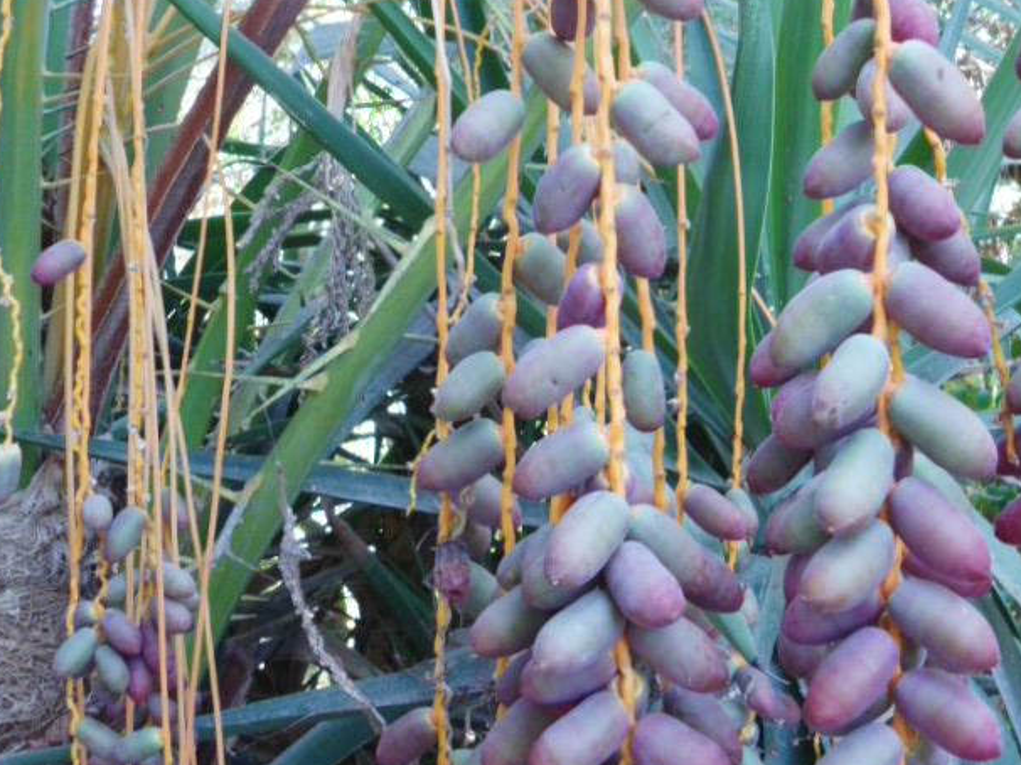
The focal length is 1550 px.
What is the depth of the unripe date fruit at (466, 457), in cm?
52.7
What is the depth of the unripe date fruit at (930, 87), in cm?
42.3
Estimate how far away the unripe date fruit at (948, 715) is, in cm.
40.2
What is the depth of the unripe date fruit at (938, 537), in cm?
40.0
